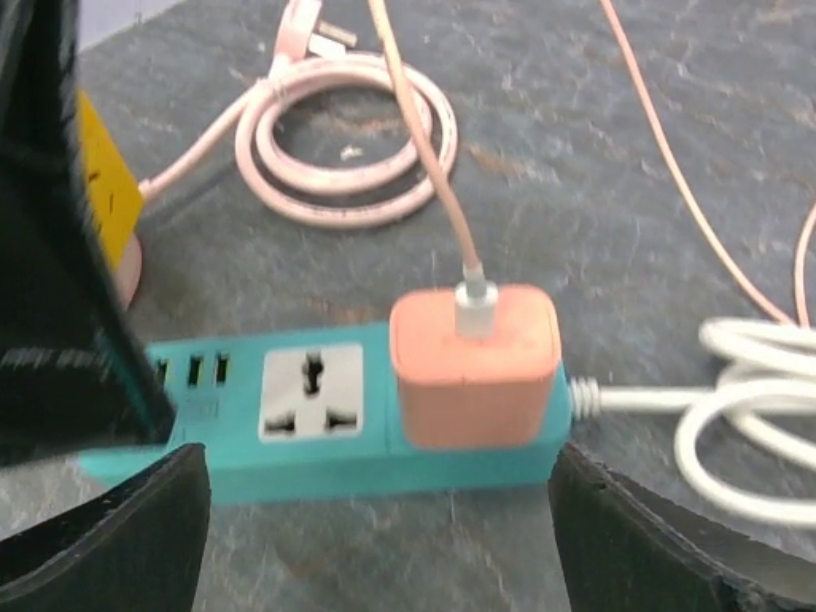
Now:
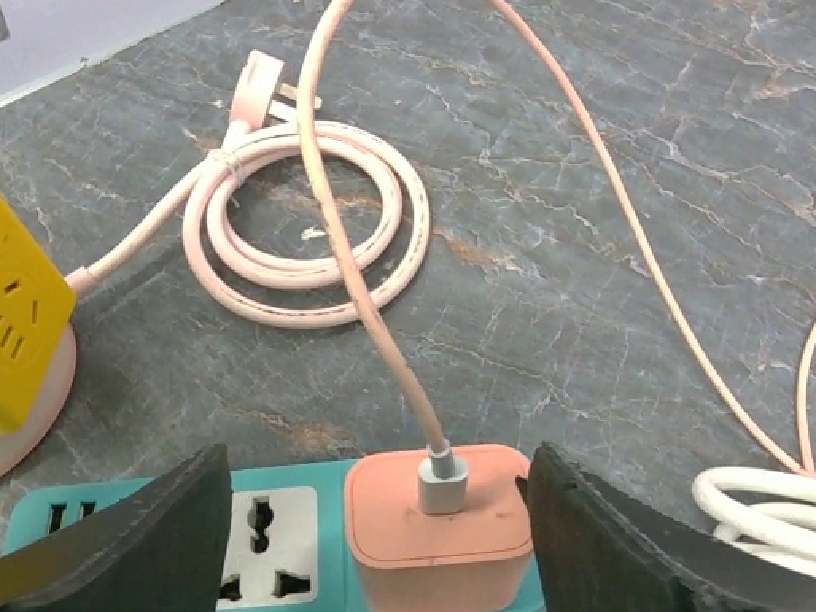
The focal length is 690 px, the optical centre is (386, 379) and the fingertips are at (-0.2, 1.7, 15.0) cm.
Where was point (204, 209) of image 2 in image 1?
[253, 128]
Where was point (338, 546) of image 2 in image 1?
[381, 388]
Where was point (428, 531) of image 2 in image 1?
[462, 353]
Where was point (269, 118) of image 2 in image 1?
[308, 52]
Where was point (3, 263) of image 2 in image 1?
[89, 155]
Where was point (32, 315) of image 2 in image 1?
[109, 206]
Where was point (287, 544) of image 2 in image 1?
[335, 389]
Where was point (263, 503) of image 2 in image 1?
[314, 358]
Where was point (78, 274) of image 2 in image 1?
[143, 185]
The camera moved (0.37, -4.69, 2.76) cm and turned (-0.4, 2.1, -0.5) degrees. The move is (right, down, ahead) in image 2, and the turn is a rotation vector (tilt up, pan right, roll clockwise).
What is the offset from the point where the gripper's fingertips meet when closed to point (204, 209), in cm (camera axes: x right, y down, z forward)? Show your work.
Match in image 1: (253, 128)
Lens distortion: small
With the camera's turn undone = (253, 128) rotated by (0.4, -2.1, 0.5) degrees = (228, 119)
Disparity in y = 119 − 209 = -90 px
Pixels from centre = 119 − 379 = -260 px
Depth = (focal length × move down − pixels from centre × move ahead) / disparity = (690 × (-4.69) − (-260) × 2.76) / (-90) = (-3236.1 − (-717.6)) / (-90) = -2518.5 / (-90) = 28.0 cm
Right of the camera = (x − centre x) × depth / focal length = (204 − 386) × 28.0 / 690 = -7.4 cm
Down from the camera = (y − centre y) × depth / focal length = (209 − 379) × 28.0 / 690 = -6.9 cm
Offset = (right, down, depth) − fingertips = (-7.4, -6.9, 28.0) − (-0.2, 1.7, 15.0) = (-7.2, -8.6, 13.0) cm
Would closing now pinch that exact spot? no
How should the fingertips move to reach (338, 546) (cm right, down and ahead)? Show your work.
Match in image 1: (381, 388)
Lens distortion: small
With the camera's turn undone = (381, 388) rotated by (0.4, -2.1, 0.5) degrees = (356, 383)
Disparity in y = 383 − 546 = -163 px
Pixels from centre = 383 − 379 = 4 px
Depth = (focal length × move down − pixels from centre × move ahead) / disparity = (690 × (-4.69) − 4 × 2.76) / (-163) = (-3236.1 − 11.04) / (-163) = -3247.14 / (-163) = 19.9 cm
Right of the camera = (x − centre x) × depth / focal length = (338 − 386) × 19.9 / 690 = -1.4 cm
Down from the camera = (y − centre y) × depth / focal length = (546 − 379) × 19.9 / 690 = 4.8 cm
Offset = (right, down, depth) − fingertips = (-1.4, 4.8, 19.9) − (-0.2, 1.7, 15.0) = (-1.2, 3.1, 4.9) cm
Would closing now pinch that exact spot? no
